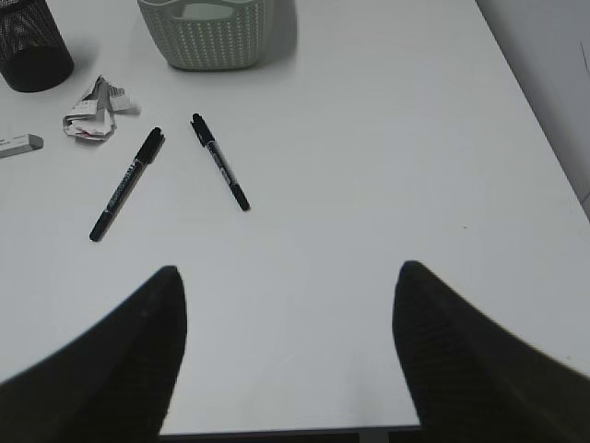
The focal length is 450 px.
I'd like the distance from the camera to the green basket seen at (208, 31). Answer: about 48.1 cm
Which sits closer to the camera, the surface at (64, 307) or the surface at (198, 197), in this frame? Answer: the surface at (64, 307)
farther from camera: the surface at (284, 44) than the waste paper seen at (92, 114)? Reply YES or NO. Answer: YES
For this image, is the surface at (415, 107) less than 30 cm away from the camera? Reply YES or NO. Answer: NO
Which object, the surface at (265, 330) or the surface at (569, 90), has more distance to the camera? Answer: the surface at (569, 90)
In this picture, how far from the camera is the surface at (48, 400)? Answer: about 6.5 cm
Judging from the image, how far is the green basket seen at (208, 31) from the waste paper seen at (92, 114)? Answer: about 14.8 cm
